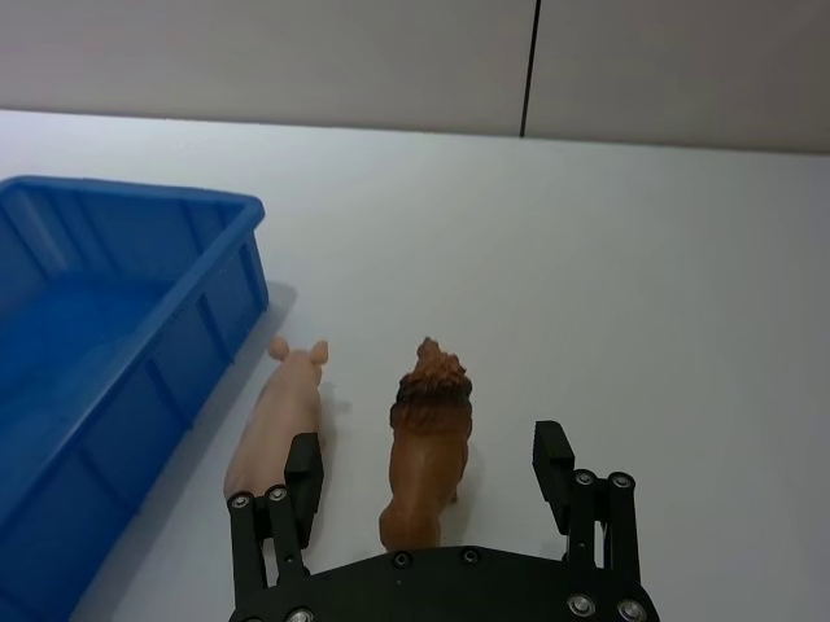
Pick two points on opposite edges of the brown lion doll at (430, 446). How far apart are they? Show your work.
Real span ≈ 2.9 cm
Opposite edges: (393, 442), (467, 450)
Span in pixels = √((467 - 393)² + (450 - 442)²) = 74 px
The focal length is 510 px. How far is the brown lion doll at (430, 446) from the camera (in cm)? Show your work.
Distance = focal length × real span / span in pixels = 510 × 2.9 / 74 = 20.0 cm
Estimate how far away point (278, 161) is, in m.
0.50
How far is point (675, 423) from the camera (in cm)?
26.3
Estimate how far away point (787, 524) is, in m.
0.22
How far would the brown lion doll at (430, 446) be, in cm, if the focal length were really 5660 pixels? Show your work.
Distance = focal length × real span / span in pixels = 5660 × 2.9 / 74 = 221.8 cm
